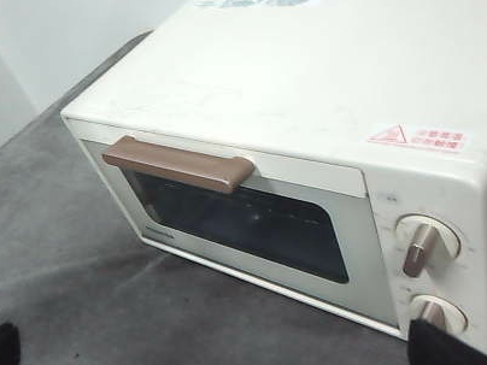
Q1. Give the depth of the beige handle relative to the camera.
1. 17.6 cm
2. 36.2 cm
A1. 2

